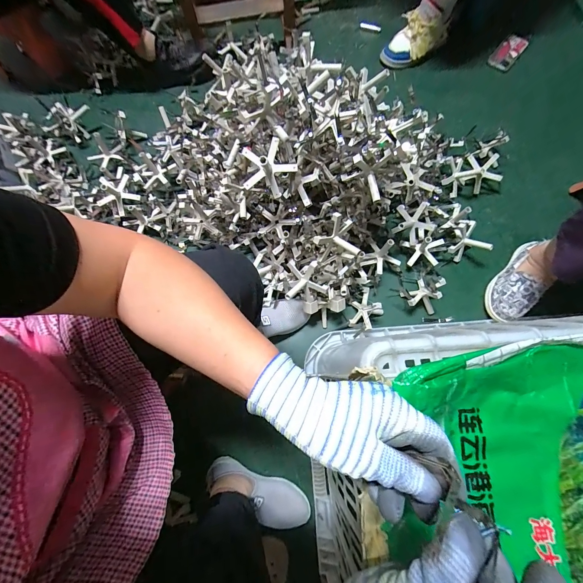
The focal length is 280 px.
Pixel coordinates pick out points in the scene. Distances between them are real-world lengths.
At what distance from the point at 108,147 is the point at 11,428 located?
93.7cm

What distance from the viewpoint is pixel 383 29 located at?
1.00 meters

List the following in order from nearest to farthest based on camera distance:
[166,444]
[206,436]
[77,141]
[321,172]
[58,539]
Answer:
[58,539] → [166,444] → [321,172] → [206,436] → [77,141]

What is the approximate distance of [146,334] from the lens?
25.3cm

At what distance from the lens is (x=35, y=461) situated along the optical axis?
22.7cm

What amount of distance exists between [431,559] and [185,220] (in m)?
0.71

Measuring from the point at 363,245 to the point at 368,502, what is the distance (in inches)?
24.28

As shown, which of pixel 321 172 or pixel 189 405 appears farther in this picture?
pixel 189 405

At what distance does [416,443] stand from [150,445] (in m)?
0.34

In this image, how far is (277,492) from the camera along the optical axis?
59.7cm

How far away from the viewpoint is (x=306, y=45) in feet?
1.81

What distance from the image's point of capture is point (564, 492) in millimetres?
305

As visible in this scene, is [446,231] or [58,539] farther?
[446,231]

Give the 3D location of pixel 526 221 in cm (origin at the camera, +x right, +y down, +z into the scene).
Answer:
(66.4, -19.7, 80.4)

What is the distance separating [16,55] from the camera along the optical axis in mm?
990

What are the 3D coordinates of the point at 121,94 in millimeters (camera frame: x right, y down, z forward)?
(-565, -653, 941)

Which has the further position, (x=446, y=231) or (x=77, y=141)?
(x=77, y=141)

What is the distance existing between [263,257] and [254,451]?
0.47 metres

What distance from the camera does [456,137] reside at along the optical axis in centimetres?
80.4

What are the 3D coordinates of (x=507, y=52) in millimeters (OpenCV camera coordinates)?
(718, -795, 944)

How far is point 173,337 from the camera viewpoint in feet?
0.78

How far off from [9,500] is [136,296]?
167 millimetres

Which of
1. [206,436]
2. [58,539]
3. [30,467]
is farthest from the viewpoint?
[206,436]
